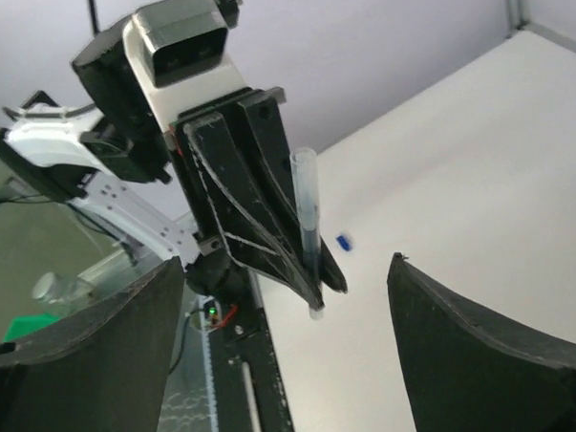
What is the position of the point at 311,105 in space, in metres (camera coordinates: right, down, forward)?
(0.053, -0.242, 0.908)

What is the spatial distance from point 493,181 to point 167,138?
0.578m

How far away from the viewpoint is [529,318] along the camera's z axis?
511 mm

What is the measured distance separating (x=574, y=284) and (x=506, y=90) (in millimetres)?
407

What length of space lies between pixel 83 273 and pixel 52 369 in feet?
3.803

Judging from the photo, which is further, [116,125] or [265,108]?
[116,125]

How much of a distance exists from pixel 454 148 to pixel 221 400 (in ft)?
1.922

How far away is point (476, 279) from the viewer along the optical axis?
574 mm

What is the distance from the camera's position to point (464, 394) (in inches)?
3.31

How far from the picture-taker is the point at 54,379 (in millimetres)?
66

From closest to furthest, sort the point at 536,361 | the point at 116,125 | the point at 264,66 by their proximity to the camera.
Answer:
the point at 536,361 → the point at 116,125 → the point at 264,66

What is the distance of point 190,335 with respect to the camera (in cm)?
77.2

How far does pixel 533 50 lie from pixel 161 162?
2.539 feet

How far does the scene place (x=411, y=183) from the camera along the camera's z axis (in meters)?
0.738

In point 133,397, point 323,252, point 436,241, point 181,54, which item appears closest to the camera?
point 133,397

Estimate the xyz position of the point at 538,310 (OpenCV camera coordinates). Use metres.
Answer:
(0.316, 0.119, 0.512)

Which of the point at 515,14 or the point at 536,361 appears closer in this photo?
the point at 536,361

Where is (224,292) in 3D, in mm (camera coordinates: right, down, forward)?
(-112, 137, 731)

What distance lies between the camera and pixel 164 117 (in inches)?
9.31

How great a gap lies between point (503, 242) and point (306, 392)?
35.9 cm

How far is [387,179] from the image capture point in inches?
30.31

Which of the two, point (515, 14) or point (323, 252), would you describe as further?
point (515, 14)

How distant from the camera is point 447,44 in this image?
882 mm
